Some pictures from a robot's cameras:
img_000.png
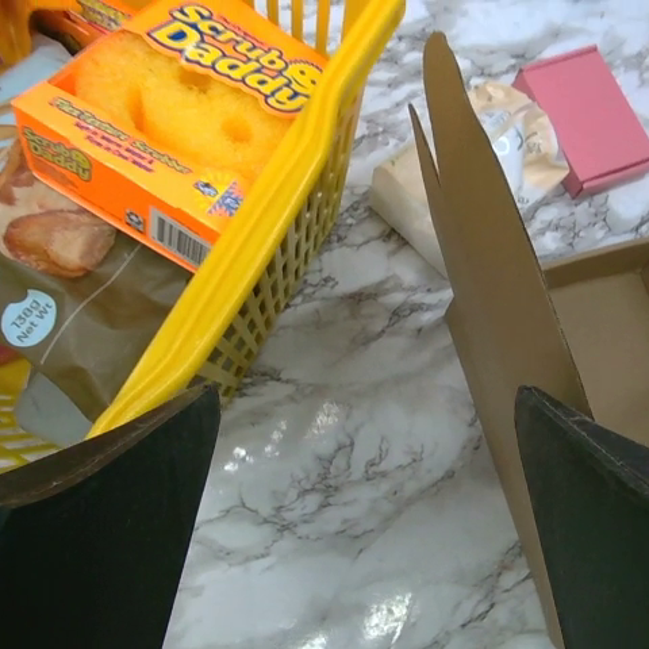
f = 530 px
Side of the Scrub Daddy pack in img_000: left.
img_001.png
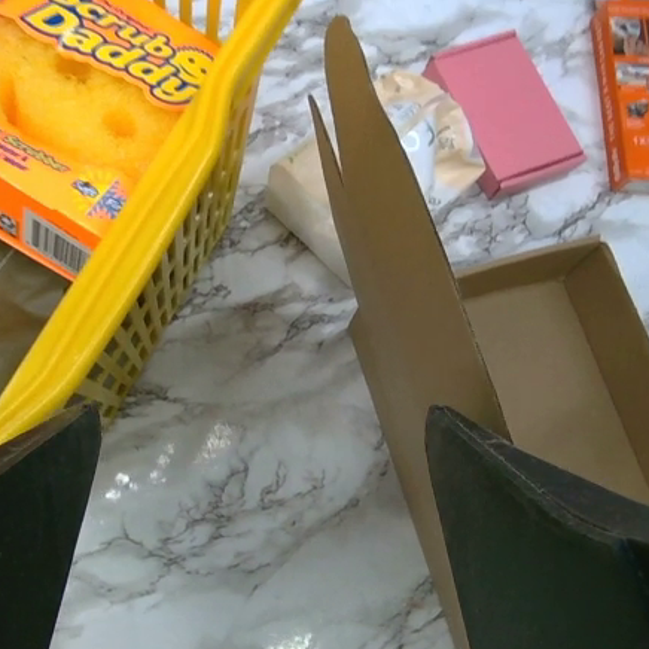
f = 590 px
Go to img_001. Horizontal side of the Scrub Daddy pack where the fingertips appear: right
